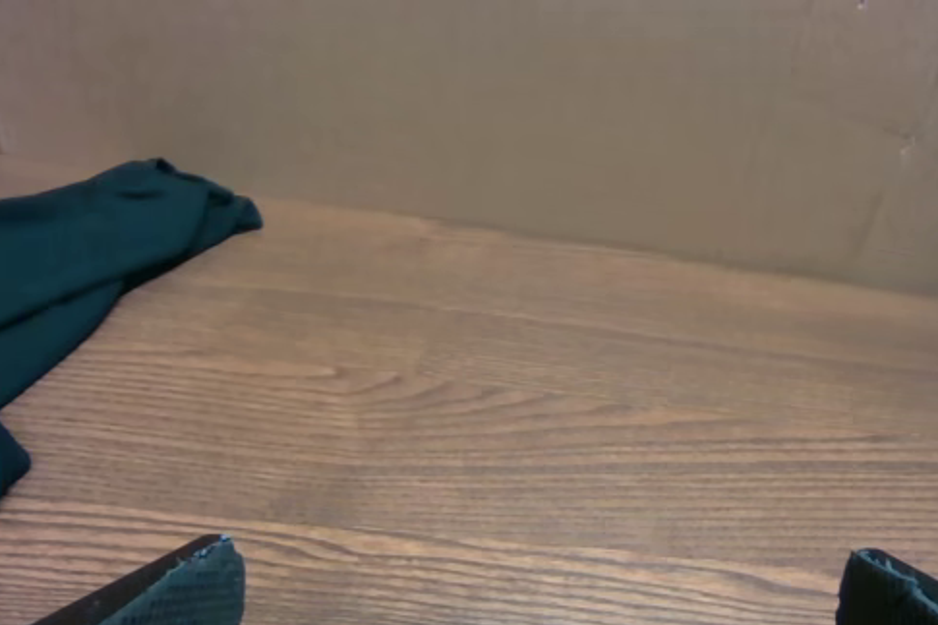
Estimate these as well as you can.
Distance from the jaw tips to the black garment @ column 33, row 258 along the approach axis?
29 cm.
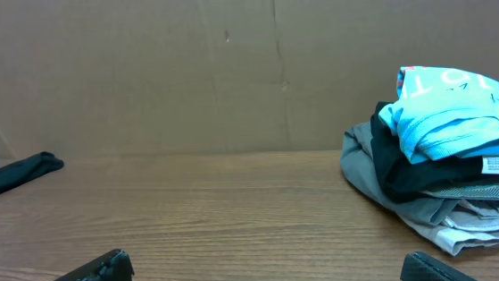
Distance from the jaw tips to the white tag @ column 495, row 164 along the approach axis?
20 cm.
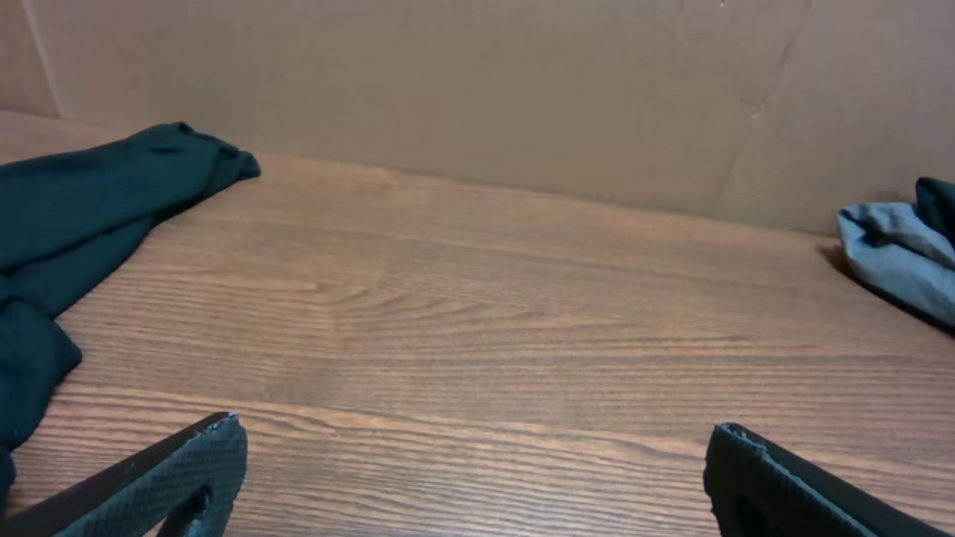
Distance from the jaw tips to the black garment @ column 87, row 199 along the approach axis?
29 cm.
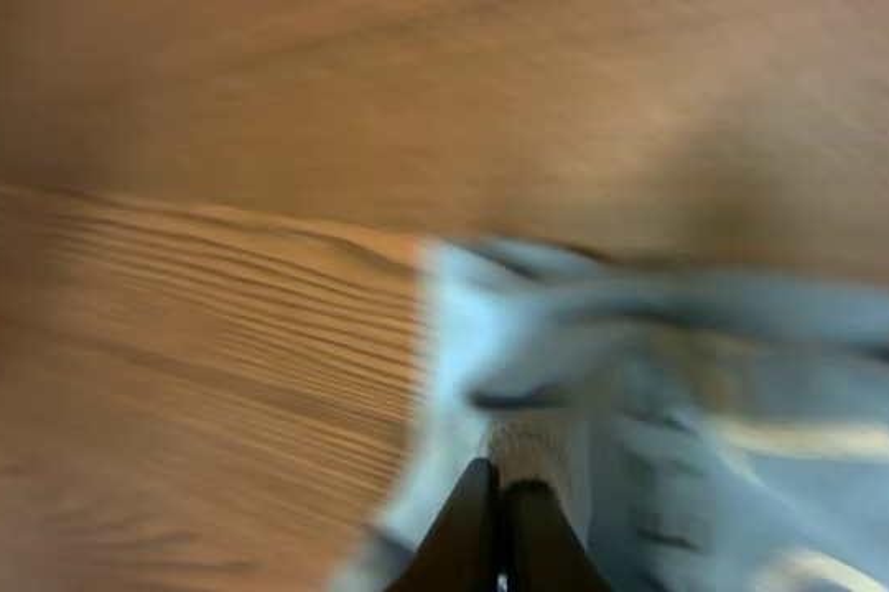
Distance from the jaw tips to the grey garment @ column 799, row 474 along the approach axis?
5 cm.
